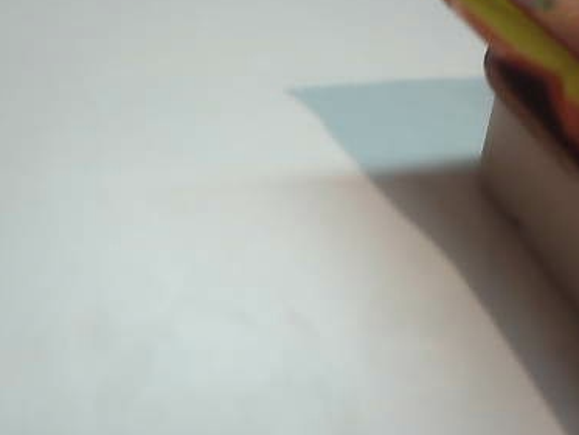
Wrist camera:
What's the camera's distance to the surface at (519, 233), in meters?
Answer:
0.261 m
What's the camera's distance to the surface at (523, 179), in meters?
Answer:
0.245 m
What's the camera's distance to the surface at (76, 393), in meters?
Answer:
0.182 m
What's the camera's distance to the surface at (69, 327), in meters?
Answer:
0.194 m
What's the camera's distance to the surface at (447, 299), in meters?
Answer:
0.234 m
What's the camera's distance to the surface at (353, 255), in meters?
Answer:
0.238 m
